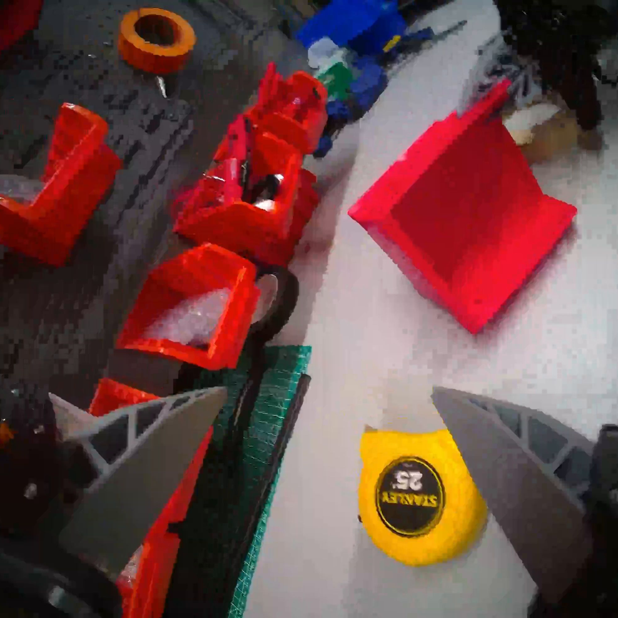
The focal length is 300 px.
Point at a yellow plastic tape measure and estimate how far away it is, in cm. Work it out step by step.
Position in the image: (420, 501)
Edges: (421, 434), (423, 565)
Size in the image = √((423 - 421)² + (565 - 434)²) = 131 px
Physical size ≈ 7.4 cm
Depth = focal length · physical size / size in the image = 300 · 7.4 / 131 = 16.9 cm
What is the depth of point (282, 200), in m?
0.314
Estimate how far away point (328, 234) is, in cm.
42.4
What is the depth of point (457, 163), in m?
0.185
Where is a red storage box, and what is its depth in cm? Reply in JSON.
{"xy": [462, 213], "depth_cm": 20.6}
